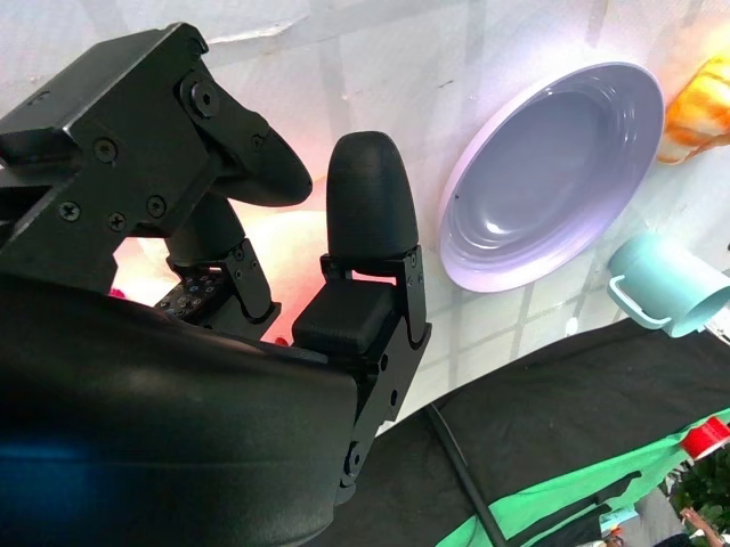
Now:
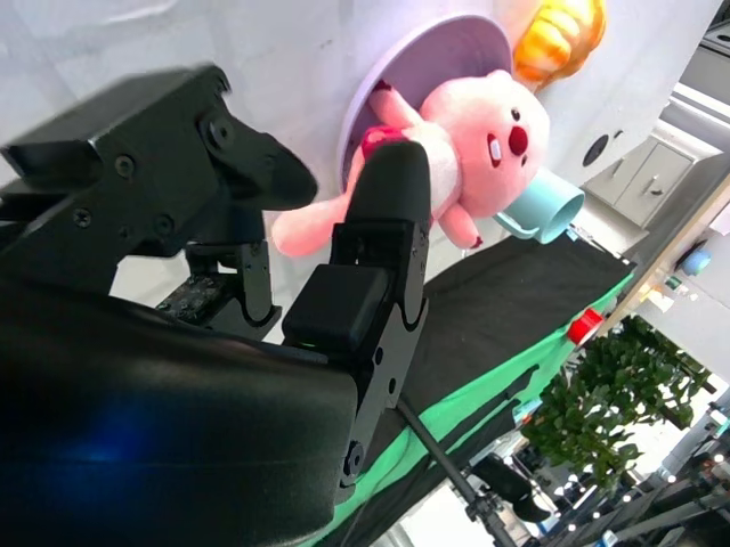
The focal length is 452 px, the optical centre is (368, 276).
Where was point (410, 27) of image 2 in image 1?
[543, 75]
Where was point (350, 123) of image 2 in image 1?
[460, 176]
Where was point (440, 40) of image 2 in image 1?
[579, 90]
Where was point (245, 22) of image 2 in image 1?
[360, 53]
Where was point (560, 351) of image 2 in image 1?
[669, 460]
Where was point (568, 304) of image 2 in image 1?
[686, 407]
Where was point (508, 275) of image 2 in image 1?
[613, 360]
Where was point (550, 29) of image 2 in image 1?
[718, 86]
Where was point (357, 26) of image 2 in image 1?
[483, 68]
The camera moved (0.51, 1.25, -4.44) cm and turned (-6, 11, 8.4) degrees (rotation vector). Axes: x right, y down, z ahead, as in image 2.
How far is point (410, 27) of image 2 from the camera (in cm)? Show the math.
Match in image 1: (543, 75)
Lens distortion: small
Corrected for the turn = (543, 75) rotated by (6, -11, -8.4) degrees = (422, 9)
Disparity in y = 9 − 27 = -18 px
Pixels from centre = 9 − 276 = -267 px
Depth = (focal length × move down − pixels from centre × move ahead) / disparity = (452 × 1.25 − (-267) × (-4.44)) / (-18) = (565 − 1185.48) / (-18) = -620.48 / (-18) = 34.5 cm
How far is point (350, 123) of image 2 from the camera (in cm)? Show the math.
Match in image 1: (460, 176)
Lens distortion: small
Corrected for the turn = (460, 176) rotated by (6, -11, -8.4) degrees = (354, 121)
Disparity in x = 354 − 350 = 4 px, too small to triangulate
Estimated depth ≈ 34.1 cm
